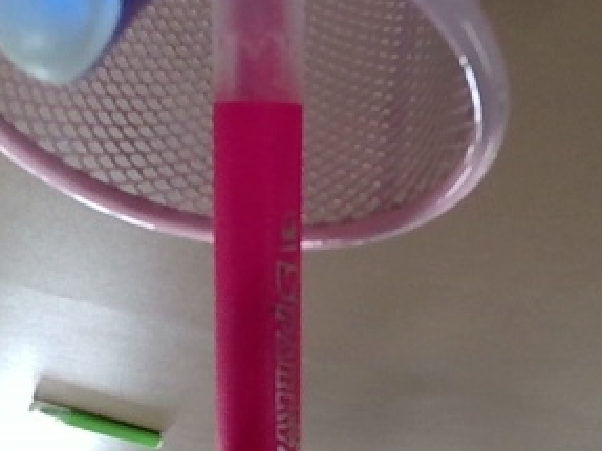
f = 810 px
[request] Does the magenta pen seen at (259, 401) lie farther from the camera than the surface at (559, 74)?
A: Yes
B: No
[reply] B: No
[request] Do you think the surface at (97, 321) or the surface at (535, 24) is closer to the camera?
A: the surface at (535, 24)
B: the surface at (97, 321)
[reply] A: the surface at (535, 24)
[request] Guess how far the surface at (538, 34) is from the lens.
A: 15.6 inches
B: 25.9 inches
C: 9.3 inches
D: 5.6 inches
[reply] C: 9.3 inches
[request] Which one is less deep in the scene, the surface at (504, 265) or the surface at (582, 401)?
A: the surface at (504, 265)
B: the surface at (582, 401)
[reply] A: the surface at (504, 265)
[request] Let me know the depth of the surface at (181, 324).
A: 80.6 inches
B: 39.8 inches
C: 163.4 inches
D: 19.6 inches
[reply] D: 19.6 inches
